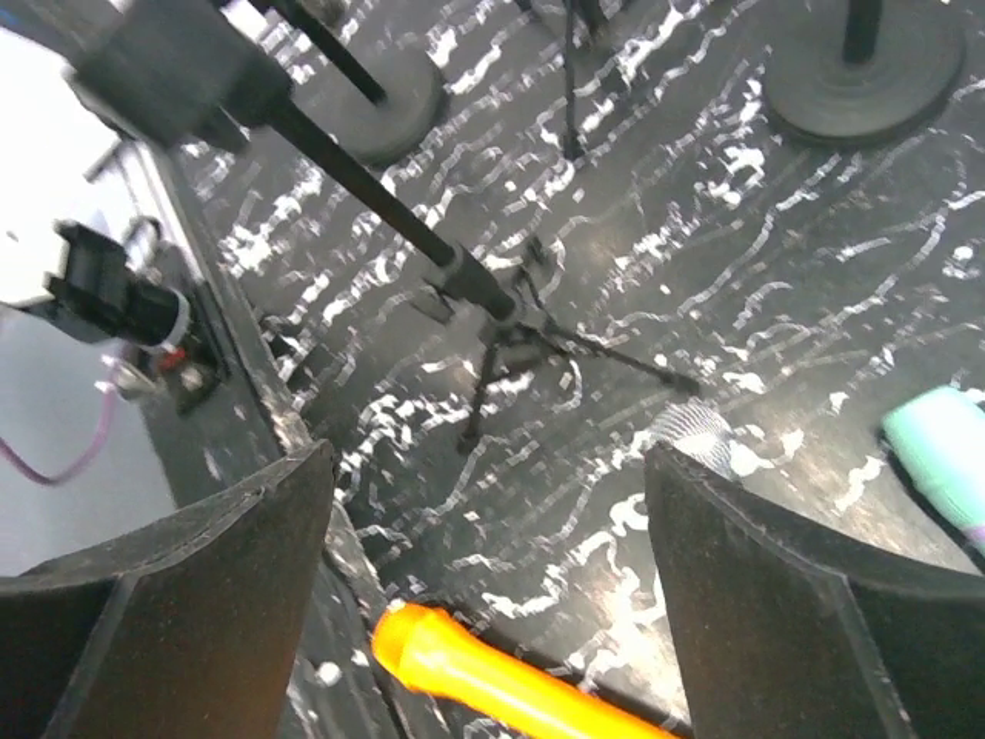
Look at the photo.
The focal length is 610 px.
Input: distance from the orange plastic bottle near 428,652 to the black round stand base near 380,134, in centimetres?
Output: 42 centimeters.
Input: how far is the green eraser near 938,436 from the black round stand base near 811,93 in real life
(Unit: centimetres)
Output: 23 centimeters.
